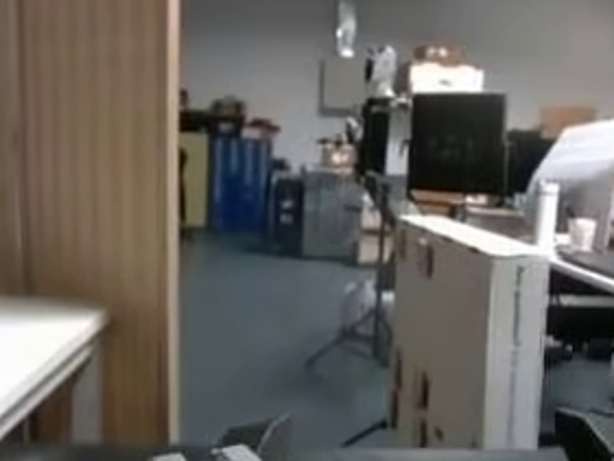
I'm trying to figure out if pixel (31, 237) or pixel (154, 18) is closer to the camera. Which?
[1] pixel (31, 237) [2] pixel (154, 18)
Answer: [2]
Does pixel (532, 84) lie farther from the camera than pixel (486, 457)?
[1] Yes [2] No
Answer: [1]
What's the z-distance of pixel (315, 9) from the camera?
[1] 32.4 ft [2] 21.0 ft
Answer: [2]
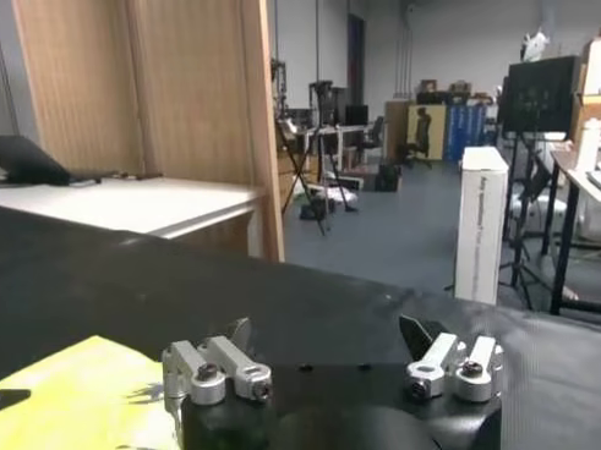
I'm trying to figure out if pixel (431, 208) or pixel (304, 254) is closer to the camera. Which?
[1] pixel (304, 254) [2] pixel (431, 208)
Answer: [1]
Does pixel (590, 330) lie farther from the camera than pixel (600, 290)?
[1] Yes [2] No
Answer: [2]
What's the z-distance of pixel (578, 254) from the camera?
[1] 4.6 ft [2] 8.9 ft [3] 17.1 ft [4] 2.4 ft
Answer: [2]
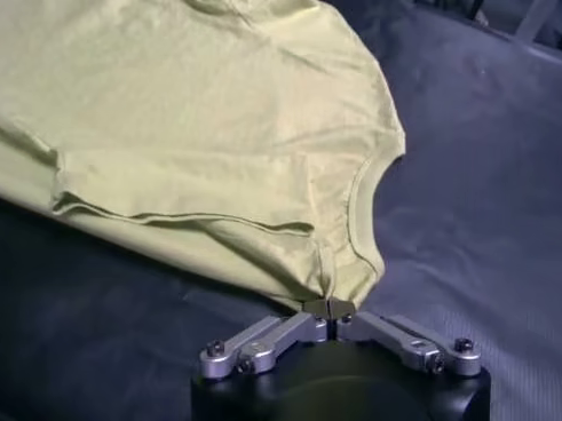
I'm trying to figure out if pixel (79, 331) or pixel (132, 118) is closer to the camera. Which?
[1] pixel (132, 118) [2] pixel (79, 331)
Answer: [2]
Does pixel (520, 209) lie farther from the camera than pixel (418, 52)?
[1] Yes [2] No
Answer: [2]
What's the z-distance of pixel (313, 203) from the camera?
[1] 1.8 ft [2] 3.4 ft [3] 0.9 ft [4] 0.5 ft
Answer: [3]
